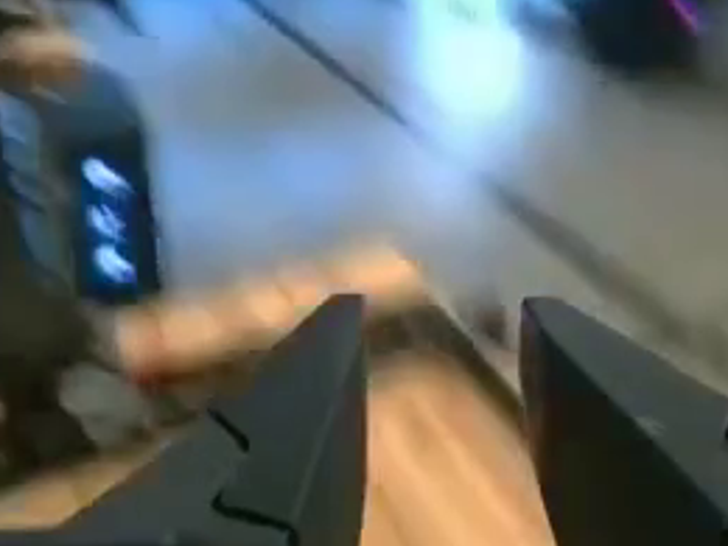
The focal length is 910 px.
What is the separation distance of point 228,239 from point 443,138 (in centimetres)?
106.3

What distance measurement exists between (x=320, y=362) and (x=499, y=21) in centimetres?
488.3

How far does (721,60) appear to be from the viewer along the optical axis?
420.4cm

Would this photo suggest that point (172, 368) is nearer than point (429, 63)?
Yes

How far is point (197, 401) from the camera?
82.6cm

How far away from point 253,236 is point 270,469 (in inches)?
115.19

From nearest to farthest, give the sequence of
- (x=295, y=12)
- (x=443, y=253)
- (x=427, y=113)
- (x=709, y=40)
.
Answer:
(x=443, y=253)
(x=427, y=113)
(x=709, y=40)
(x=295, y=12)

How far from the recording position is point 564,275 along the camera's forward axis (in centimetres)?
276.8

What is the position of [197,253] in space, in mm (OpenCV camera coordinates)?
(-525, -68, 2893)

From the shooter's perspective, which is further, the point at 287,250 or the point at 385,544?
the point at 287,250

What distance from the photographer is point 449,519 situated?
2.392ft

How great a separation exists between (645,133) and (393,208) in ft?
3.87

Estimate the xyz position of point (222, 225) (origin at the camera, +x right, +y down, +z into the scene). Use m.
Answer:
(-0.469, -0.164, 3.038)

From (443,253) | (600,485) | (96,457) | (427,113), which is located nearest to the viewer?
(600,485)

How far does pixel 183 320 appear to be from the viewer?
93.4cm

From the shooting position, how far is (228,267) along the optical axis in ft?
9.29

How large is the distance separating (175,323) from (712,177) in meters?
2.78

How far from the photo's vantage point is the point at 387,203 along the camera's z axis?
10.284ft

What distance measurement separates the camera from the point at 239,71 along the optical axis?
4.20m

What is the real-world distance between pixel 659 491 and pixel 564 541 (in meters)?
0.02

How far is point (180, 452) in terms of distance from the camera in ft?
0.22

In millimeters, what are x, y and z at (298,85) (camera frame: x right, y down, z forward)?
(-297, -851, 4059)

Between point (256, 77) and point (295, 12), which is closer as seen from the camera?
point (256, 77)
